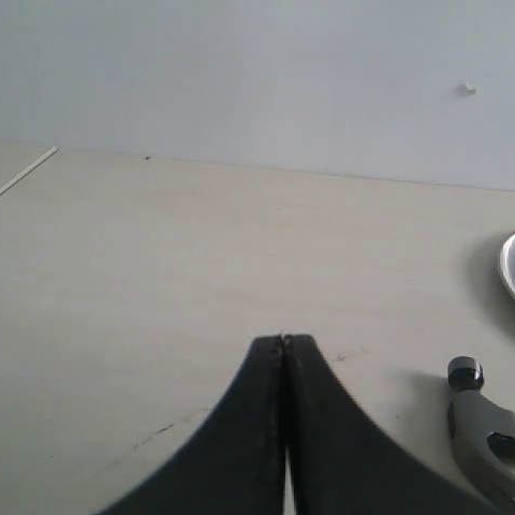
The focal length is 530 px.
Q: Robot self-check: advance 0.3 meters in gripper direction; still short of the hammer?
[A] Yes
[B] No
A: [B]
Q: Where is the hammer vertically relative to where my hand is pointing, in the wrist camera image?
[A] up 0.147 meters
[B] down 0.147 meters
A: [B]
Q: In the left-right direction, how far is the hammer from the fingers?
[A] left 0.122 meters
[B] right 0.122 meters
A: [B]
